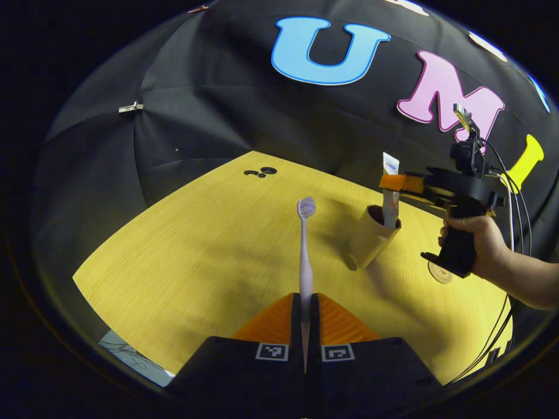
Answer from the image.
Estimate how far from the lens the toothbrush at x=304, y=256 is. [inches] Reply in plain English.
The camera is separated from the toothbrush at x=304, y=256 by 5.8 inches.
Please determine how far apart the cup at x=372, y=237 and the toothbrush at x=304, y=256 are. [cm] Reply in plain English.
Taking depth into account, the cup at x=372, y=237 and the toothbrush at x=304, y=256 are 16.7 centimeters apart.
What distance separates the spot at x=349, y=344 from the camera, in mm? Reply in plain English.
Seen from the camera, the spot at x=349, y=344 lies at a depth of 60 millimeters.
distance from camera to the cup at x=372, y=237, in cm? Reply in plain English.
The cup at x=372, y=237 appears at a camera distance of 26.0 centimeters.
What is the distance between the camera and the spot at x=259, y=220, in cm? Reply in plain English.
The distance between the lens and the spot at x=259, y=220 is 36.8 centimeters.
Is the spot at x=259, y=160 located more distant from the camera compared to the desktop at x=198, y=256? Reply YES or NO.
YES
